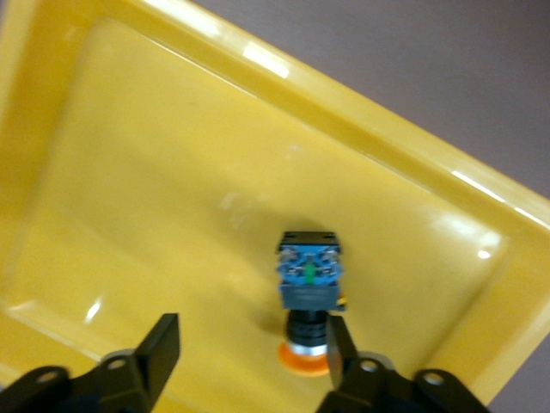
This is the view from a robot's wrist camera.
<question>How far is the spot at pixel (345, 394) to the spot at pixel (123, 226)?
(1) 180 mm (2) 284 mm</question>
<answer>(1)</answer>
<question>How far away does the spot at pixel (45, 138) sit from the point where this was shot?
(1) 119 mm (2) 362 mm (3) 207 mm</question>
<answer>(3)</answer>
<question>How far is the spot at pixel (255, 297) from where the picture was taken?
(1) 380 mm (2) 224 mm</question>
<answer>(2)</answer>
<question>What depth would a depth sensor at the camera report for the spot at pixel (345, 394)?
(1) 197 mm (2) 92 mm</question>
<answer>(2)</answer>
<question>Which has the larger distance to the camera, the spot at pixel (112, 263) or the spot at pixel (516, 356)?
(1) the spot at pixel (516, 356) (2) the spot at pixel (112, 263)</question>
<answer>(2)</answer>
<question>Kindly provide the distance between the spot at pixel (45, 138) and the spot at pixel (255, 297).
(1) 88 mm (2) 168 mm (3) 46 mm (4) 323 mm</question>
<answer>(2)</answer>
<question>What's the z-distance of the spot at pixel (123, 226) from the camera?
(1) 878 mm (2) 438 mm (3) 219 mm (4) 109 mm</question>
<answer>(3)</answer>
